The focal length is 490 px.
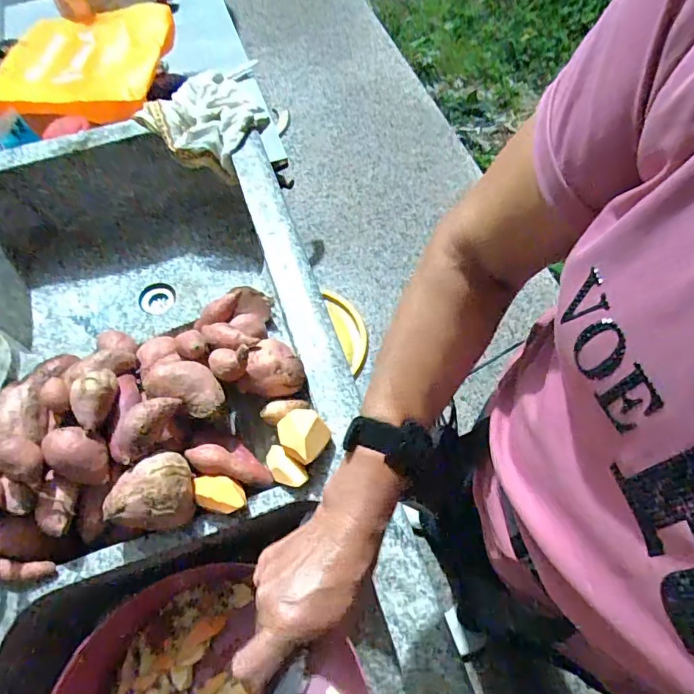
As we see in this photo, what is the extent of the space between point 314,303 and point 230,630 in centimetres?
45.2

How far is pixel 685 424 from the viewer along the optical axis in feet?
0.604

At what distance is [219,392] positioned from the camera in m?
0.554

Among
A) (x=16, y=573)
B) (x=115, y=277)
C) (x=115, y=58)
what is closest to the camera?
(x=16, y=573)

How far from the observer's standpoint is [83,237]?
3.027 feet

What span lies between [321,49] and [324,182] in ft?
2.085

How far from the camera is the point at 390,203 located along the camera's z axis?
1730mm

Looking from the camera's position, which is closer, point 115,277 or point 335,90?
point 115,277

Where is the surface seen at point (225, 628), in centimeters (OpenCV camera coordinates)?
(-16.1, 37.2, 64.4)

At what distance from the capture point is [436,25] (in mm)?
2353

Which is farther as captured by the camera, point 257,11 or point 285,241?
point 257,11

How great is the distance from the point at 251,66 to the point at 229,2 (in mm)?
1016

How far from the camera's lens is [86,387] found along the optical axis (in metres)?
0.515

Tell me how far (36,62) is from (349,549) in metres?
1.268

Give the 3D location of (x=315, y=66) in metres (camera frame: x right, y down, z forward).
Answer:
(-0.128, -1.140, 1.980)

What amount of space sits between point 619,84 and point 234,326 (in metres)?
0.490

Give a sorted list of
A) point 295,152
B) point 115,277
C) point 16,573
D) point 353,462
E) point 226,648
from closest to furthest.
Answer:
point 353,462
point 16,573
point 226,648
point 115,277
point 295,152

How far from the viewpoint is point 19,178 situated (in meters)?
0.833

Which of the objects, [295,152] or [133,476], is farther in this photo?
[295,152]

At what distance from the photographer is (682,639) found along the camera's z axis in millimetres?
203

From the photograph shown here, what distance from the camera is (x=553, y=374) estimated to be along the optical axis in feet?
1.034

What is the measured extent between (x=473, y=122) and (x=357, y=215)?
978 mm

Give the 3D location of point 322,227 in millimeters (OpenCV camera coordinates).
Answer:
(-87, -422, 1720)
